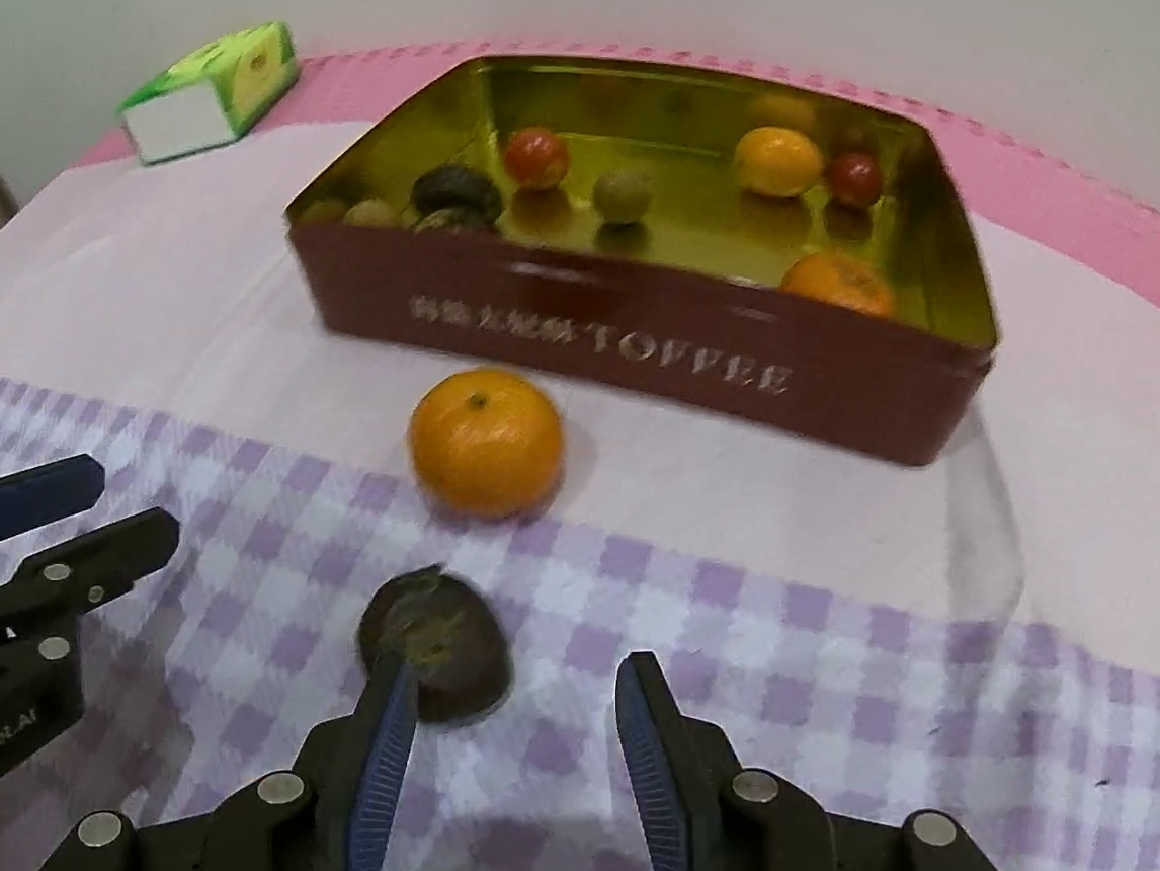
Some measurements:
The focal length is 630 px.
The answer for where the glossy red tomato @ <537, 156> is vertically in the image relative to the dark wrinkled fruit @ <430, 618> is up.
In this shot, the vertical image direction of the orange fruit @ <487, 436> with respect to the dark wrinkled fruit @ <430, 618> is up.
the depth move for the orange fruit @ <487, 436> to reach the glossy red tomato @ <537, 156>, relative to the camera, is farther
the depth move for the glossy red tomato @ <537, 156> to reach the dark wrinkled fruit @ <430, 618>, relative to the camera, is closer
